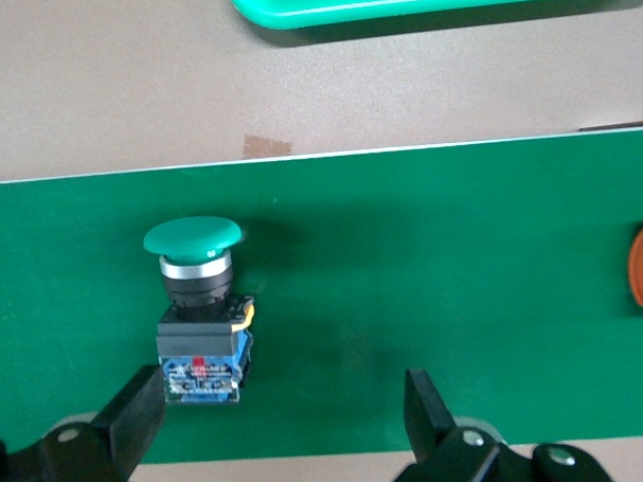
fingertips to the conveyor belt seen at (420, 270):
7.5 centimetres
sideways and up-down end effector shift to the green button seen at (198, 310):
3.6 centimetres to the left, 2.7 centimetres up
